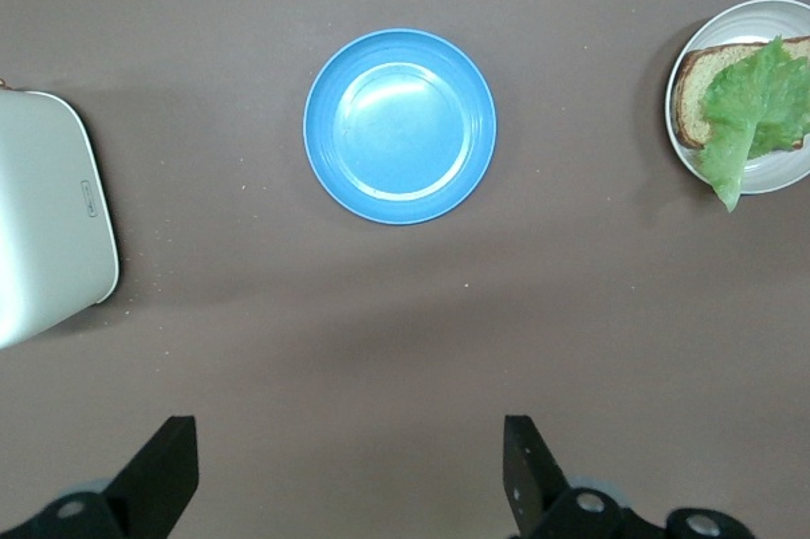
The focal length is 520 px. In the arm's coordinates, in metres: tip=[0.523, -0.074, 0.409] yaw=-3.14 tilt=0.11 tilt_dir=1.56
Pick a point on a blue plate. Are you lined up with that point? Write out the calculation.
Blue plate: pixel (400, 120)
Where the gripper would land: (376, 212)
Error right in the picture ≈ 0.027 m
Error up in the picture ≈ 0.097 m
Picture right, in the arm's axes = (cos(yaw), sin(yaw)) = (cos(-3.14), sin(-3.14)) = (-1.000, -0.002)
Picture up, in the arm's axes = (-sin(yaw), cos(yaw)) = (0.002, -1.000)
Move = error right * picture right + error up * picture up = 0.027 * (-1.000, -0.002) + 0.097 * (0.002, -1.000) = (-0.027, -0.097) m
Target = tip + move = (0.523, -0.074) + (-0.027, -0.097) = (0.496, -0.171) m
Distance to move = sqrt((-0.027)^2 + (-0.097)^2) = 0.101 m
Lined up (within 0.02 m)? 0.101 >= 0.02, so no
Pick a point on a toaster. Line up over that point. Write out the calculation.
Toaster: pixel (34, 243)
Where the gripper would land: (376, 212)
Error right in the picture ≈ -0.287 m
Error up in the picture ≈ 0.001 m
Picture right, in the arm's axes = (cos(yaw), sin(yaw)) = (cos(-3.14), sin(-3.14)) = (-1.000, -0.002)
Picture up, in the arm's axes = (-sin(yaw), cos(yaw)) = (0.002, -1.000)
Move = error right * picture right + error up * picture up = -0.287 * (-1.000, -0.002) + 0.001 * (0.002, -1.000) = (0.287, 0.000) m
Target = tip + move = (0.523, -0.074) + (0.287, 0.000) = (0.810, -0.074) m
Distance to move = sqrt(0.287^2 + 0.000^2) = 0.287 m
Lined up before the move (within 0.02 m)? 0.287 >= 0.02, so no
